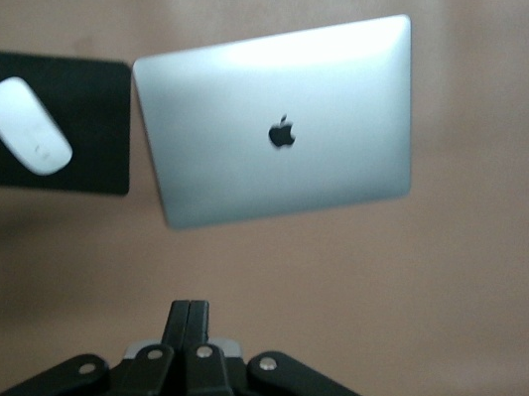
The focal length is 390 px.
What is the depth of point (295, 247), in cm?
50.2
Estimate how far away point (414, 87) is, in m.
0.435
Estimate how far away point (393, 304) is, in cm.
53.4
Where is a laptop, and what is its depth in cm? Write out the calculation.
Location: (285, 123)
Opposite edges: (150, 145), (410, 104)
Apparent size = √((410 - 150)² + (145 - 104)²) = 263 px
True size ≈ 30.3 cm
Distance = focal length × true size / apparent size = 390 × 30.3 / 263 = 44.9 cm
